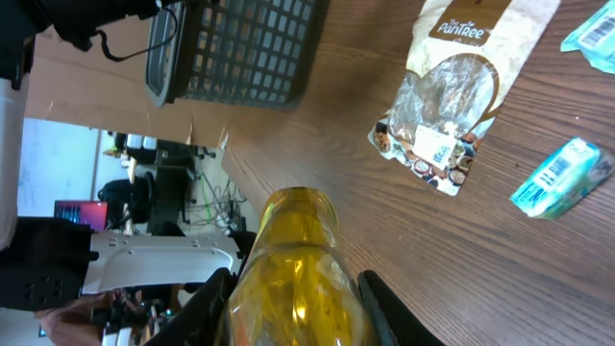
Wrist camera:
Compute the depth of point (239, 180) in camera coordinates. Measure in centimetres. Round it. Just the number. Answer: 92
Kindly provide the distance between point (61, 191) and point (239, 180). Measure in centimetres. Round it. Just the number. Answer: 363
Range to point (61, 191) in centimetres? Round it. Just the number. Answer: 348
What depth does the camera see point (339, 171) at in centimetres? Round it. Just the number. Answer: 56
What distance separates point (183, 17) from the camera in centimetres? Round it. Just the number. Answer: 46
